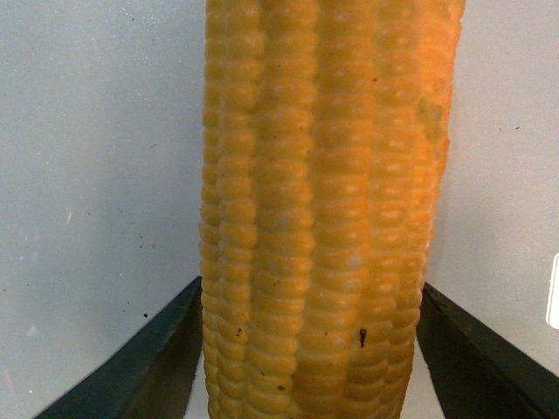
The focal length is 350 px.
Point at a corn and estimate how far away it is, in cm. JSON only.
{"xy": [324, 210], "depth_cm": 5.6}
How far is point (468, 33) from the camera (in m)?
0.100
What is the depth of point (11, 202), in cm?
10.9
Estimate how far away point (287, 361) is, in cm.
5.9
